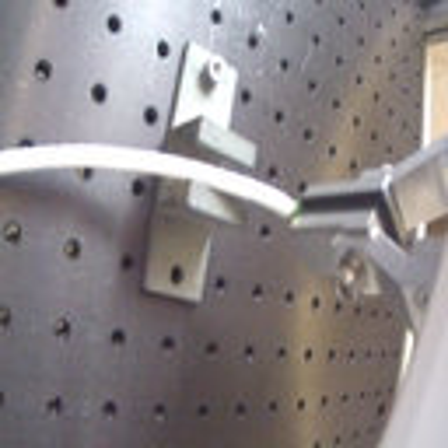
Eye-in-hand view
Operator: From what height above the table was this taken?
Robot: 0.150 m
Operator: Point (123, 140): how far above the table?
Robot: 0.000 m
